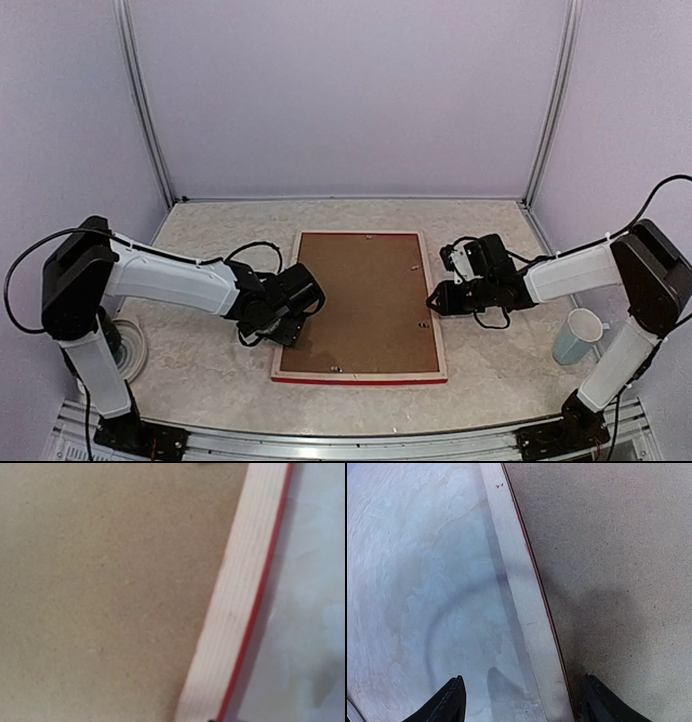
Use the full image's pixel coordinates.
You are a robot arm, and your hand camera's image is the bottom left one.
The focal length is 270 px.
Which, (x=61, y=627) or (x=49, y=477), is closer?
(x=61, y=627)

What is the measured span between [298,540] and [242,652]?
5.2cm

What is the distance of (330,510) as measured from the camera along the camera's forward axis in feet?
0.345

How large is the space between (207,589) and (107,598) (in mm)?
53

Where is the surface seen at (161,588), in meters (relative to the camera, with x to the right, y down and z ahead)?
(-0.004, -0.002, 0.128)

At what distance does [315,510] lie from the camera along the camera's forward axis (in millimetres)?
107

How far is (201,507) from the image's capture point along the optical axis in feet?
0.417

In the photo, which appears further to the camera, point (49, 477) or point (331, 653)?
point (49, 477)

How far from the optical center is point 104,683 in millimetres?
131

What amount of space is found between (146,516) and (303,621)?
8.9 cm

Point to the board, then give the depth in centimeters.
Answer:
(108, 571), 14.1 centimeters

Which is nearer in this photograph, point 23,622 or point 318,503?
point 318,503

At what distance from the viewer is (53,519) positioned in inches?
6.62

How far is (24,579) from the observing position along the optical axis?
0.167 meters

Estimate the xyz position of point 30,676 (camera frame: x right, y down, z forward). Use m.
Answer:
(-0.084, 0.051, 0.152)

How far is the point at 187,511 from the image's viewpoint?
12.9cm

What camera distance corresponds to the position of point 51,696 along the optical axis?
14.3 centimetres

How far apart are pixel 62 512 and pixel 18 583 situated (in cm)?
5.5
